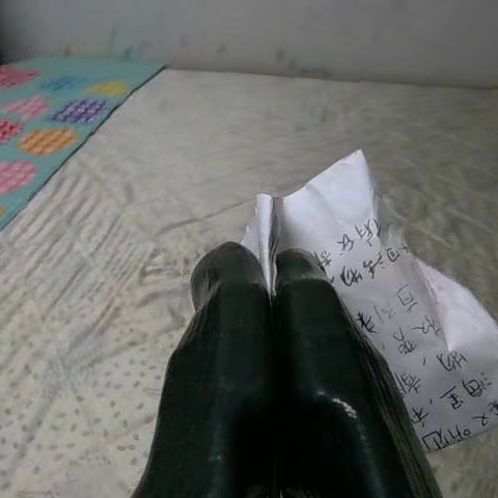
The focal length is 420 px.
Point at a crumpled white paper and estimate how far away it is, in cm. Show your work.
Position in the image: (383, 310)
Opposite edges: (293, 193), (482, 430)
Apparent size = sqrt((482 - 293)^2 + (430 - 193)^2) = 303 px
Actual size ≈ 7.1 cm
Distance = focal length * actual size / apparent size = 420 * 7.1 / 303 = 9.8 cm
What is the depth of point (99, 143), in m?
0.915
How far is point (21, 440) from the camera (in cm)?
42.0
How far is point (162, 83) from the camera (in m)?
1.191
